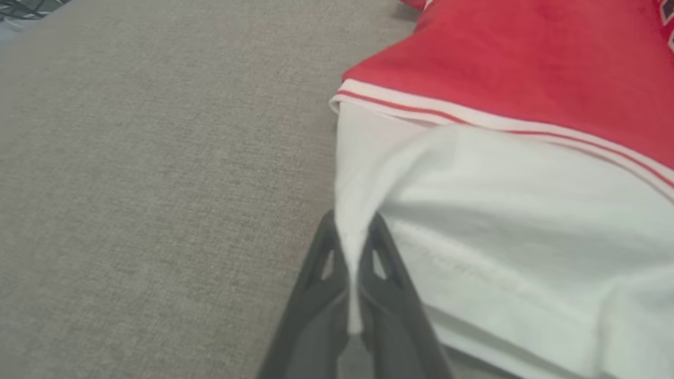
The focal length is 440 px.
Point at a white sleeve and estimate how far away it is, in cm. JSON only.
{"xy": [533, 252], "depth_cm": 12.1}
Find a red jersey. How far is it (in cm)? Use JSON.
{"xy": [596, 54], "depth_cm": 17.1}
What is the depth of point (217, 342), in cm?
12.9
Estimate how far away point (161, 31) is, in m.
0.25
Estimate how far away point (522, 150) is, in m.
0.13
